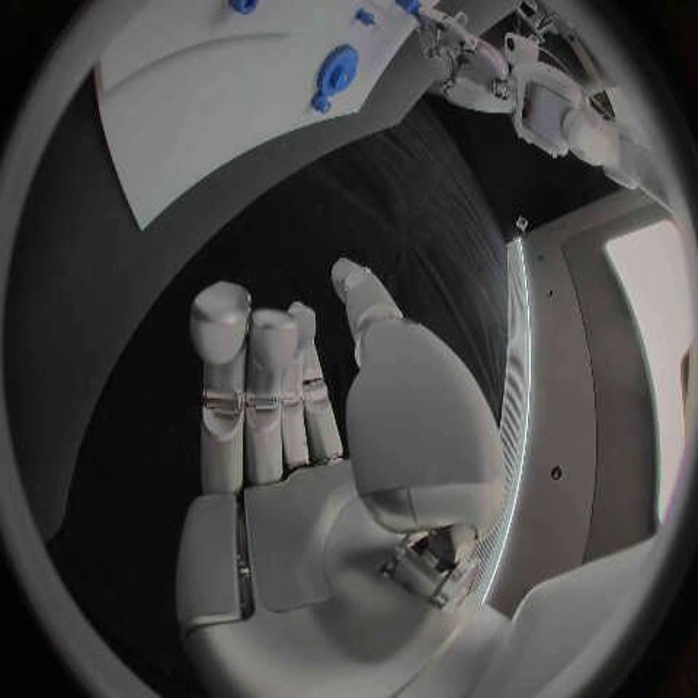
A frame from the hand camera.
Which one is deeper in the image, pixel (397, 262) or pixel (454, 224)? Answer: pixel (454, 224)
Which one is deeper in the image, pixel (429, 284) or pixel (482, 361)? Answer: pixel (482, 361)
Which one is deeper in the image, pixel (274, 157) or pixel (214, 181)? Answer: pixel (274, 157)
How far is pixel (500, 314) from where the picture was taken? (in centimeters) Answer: 157.5 centimetres
